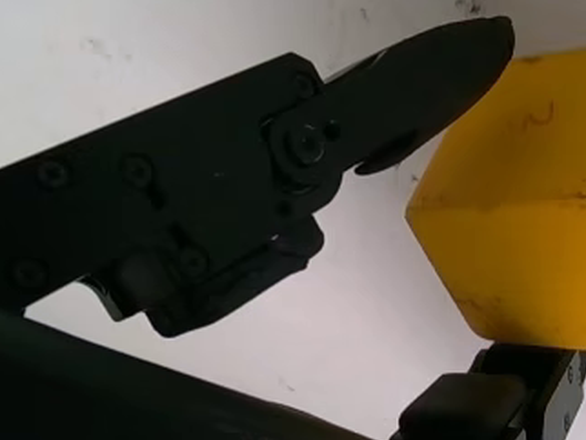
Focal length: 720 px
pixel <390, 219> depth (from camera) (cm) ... 25.4
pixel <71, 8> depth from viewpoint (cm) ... 25.8
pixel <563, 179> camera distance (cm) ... 12.2
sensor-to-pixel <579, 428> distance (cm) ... 29.0
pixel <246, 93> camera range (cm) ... 9.2
